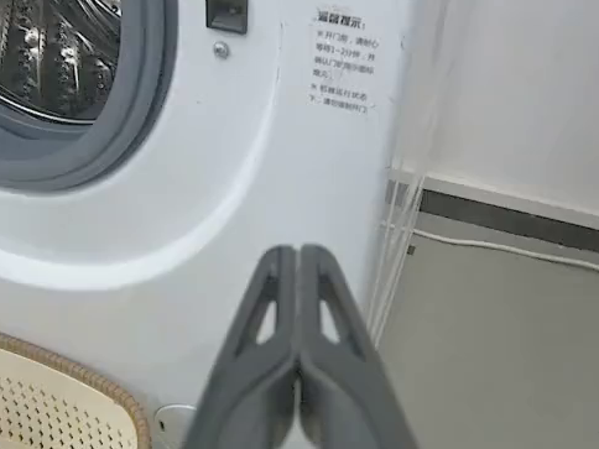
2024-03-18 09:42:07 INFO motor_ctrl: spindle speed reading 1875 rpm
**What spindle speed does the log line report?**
The log line reports a spindle speed of 1875 rpm.

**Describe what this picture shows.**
A grey two-fingered gripper is in front of a white front-loading machine with a metal drum, with part of a cream basket at the lower left and a bare grey floor to the right.

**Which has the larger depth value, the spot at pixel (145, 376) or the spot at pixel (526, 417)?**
the spot at pixel (526, 417)

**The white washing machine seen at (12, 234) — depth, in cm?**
50.7 centimeters

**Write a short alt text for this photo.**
A gripper points toward the front of a white washing machine with its round door open, beside a woven basket.

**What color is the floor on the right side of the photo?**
Grey

